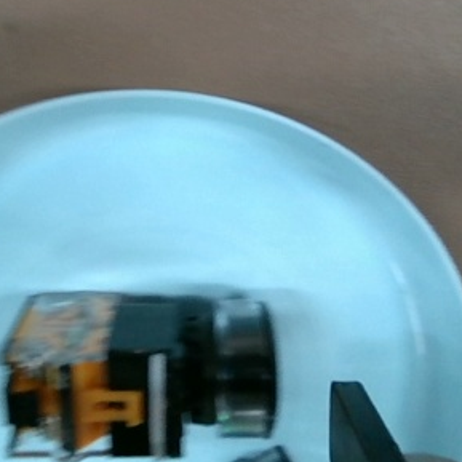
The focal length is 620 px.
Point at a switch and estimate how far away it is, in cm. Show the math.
Location: (128, 374)
Endpoints: (4, 380), (276, 368)
Size in the image = √((276 − 4)² + (380 − 368)²) = 272 px
True size ≈ 6.5 cm
Depth = focal length × true size ÷ size in the image = 620 × 6.5 ÷ 272 = 14.8 cm
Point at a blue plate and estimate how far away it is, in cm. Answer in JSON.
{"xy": [154, 171], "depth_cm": 16.9}
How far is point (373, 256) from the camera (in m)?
0.175
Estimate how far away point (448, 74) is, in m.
0.169
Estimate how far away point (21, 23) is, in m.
0.163
